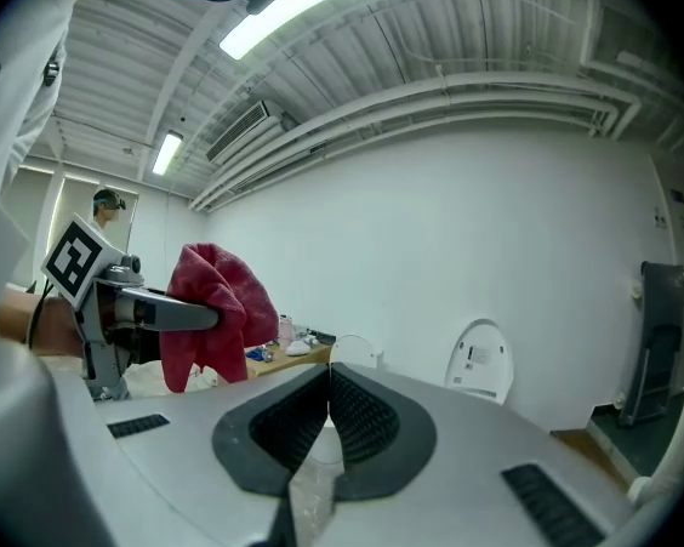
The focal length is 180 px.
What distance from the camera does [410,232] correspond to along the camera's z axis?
53.90 inches

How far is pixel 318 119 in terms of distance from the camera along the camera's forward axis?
1295 millimetres

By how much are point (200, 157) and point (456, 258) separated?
3.498 m

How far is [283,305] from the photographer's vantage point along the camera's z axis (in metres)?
1.946

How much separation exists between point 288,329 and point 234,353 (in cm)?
118.6

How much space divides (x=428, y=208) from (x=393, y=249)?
423 mm

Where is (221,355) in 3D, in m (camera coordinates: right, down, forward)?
(-0.137, 0.096, 0.174)

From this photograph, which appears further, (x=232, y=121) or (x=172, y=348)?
(x=232, y=121)

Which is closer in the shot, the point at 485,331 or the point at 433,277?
the point at 485,331

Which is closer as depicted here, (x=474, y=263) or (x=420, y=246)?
(x=474, y=263)

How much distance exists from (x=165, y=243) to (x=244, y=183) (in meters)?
2.119

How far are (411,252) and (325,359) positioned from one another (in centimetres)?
107.8

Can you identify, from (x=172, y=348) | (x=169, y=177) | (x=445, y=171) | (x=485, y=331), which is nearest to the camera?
(x=172, y=348)

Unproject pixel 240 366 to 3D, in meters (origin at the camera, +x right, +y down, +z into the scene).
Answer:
(-0.119, 0.112, 0.184)

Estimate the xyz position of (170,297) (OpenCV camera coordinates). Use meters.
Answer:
(-0.178, 0.026, 0.144)

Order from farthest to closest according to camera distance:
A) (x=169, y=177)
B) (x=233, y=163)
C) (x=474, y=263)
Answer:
(x=169, y=177) > (x=233, y=163) > (x=474, y=263)

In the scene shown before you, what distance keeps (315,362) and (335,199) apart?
4.890ft

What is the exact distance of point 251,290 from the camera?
0.203 metres

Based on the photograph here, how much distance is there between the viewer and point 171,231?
2.783m

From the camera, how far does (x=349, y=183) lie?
1686mm

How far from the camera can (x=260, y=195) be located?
8.002 feet

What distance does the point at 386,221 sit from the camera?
57.95 inches

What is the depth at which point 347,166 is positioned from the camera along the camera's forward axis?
171.7cm
